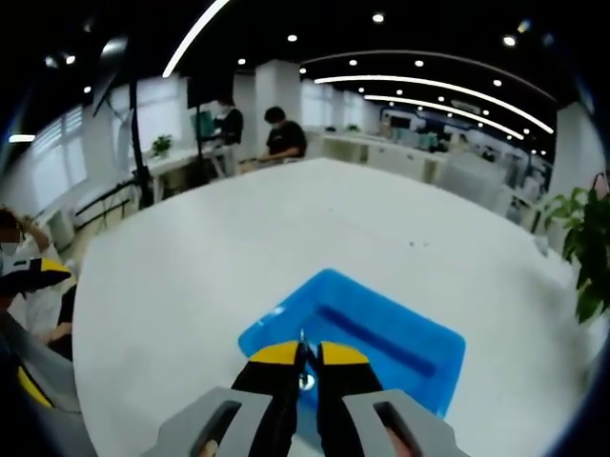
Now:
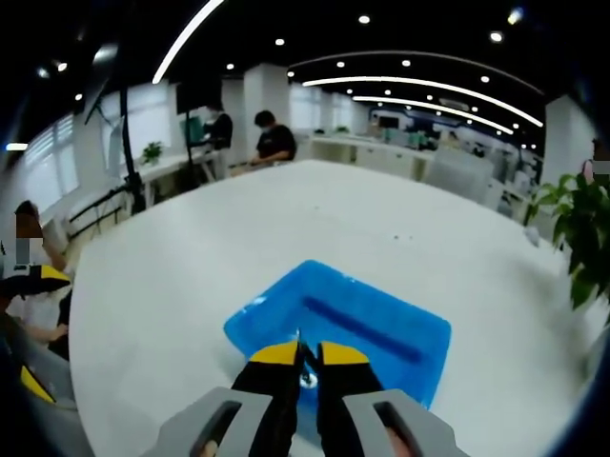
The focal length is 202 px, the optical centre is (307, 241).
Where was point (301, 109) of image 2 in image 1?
[313, 106]
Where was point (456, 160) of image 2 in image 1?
[467, 164]
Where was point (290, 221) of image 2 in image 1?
[303, 223]
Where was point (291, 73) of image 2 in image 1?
[303, 70]
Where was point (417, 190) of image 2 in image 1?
[430, 195]
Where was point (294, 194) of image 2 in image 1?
[306, 194]
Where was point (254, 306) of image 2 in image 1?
[271, 318]
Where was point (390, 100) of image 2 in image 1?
[401, 100]
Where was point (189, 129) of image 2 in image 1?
[199, 124]
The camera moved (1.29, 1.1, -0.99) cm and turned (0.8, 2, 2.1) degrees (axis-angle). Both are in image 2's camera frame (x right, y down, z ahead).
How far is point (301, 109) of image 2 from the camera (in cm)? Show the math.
Match in image 1: (313, 106)
Lens distortion: too large to triangulate
Estimated depth ≈ 436.8 cm
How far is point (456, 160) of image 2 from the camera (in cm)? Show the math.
Match in image 1: (467, 164)
Lens distortion: too large to triangulate
Estimated depth ≈ 96.6 cm
